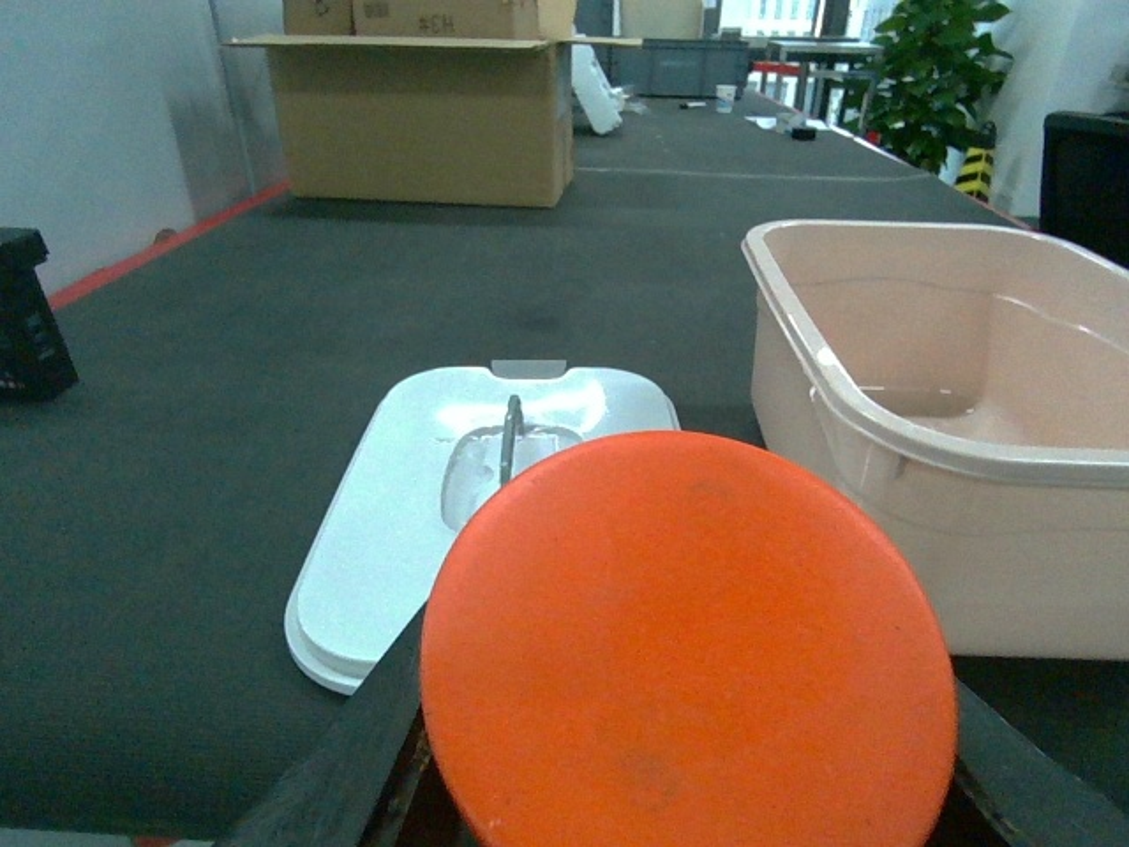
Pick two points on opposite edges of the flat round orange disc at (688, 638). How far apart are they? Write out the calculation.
Real size ≈ 4.7 cm
Edges: (422, 638), (942, 638)
Size in pixels = 942 − 422 = 520 px
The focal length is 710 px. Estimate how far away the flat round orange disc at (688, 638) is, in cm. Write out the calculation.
Depth = focal length × real size ÷ size in pixels = 710 × 4.7 ÷ 520 = 6.4 cm
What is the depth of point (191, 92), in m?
1.059
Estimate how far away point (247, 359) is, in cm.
67.2
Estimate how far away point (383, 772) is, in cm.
6.2
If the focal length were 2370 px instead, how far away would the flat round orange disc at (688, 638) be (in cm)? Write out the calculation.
Depth = focal length × real size ÷ size in pixels = 2370 × 4.7 ÷ 520 = 21.4 cm
